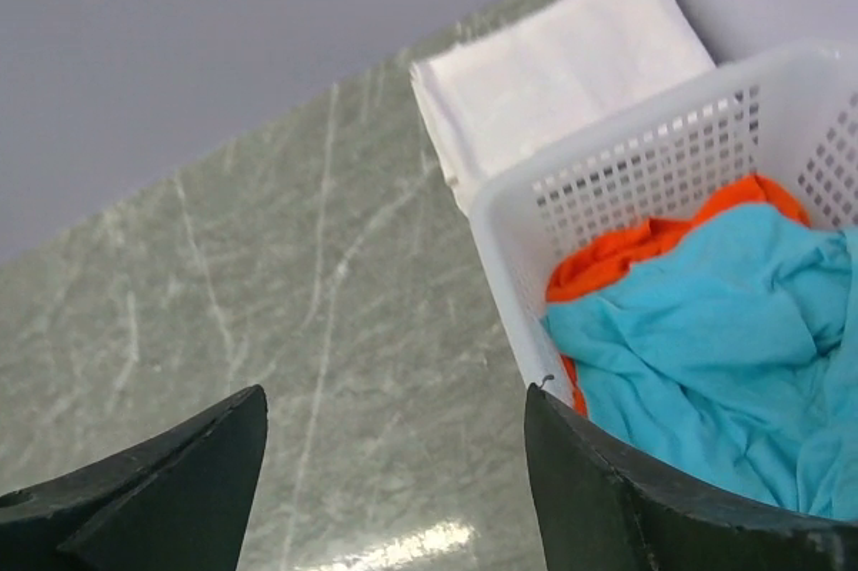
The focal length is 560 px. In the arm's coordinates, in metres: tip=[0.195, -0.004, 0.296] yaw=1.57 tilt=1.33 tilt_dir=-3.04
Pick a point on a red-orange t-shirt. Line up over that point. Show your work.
Red-orange t-shirt: at (616, 257)
Where the gripper would land: (563, 521)
Offset right in the picture ~ 0.063 m
Offset up in the picture ~ 0.186 m
Picture right, in the arm's axes = (cos(yaw), sin(yaw)) = (cos(1.57), sin(1.57)) = (0.001, 1.000)
Picture up, in the arm's axes = (-sin(yaw), cos(yaw)) = (-1.000, 0.001)
Move = offset right * picture right + offset up * picture up = 0.063 * (0.001, 1.000) + 0.186 * (-1.000, 0.001) = (-0.186, 0.063) m
Goal = tip + move = (0.195, -0.004) + (-0.186, 0.063) = (0.009, 0.059) m
Length of the move = sqrt((-0.186)**2 + 0.063**2) = 0.196 m
Lined up already (within 0.02 m)? 0.196 >= 0.02, so no
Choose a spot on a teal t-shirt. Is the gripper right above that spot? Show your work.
Teal t-shirt: at (715, 350)
Where the gripper would land: (563, 521)
Offset right in the picture ~ 0.110 m
Offset up in the picture ~ 0.087 m
Picture right, in the arm's axes = (cos(yaw), sin(yaw)) = (cos(1.57), sin(1.57)) = (0.001, 1.000)
Picture up, in the arm's axes = (-sin(yaw), cos(yaw)) = (-1.000, 0.001)
Move = offset right * picture right + offset up * picture up = 0.110 * (0.001, 1.000) + 0.087 * (-1.000, 0.001) = (-0.087, 0.110) m
Goal = tip + move = (0.195, -0.004) + (-0.087, 0.110) = (0.108, 0.106) m
Length of the move = sqrt((-0.087)**2 + 0.110**2) = 0.140 m
Lined up (within 0.02 m)? 0.140 >= 0.02, so no
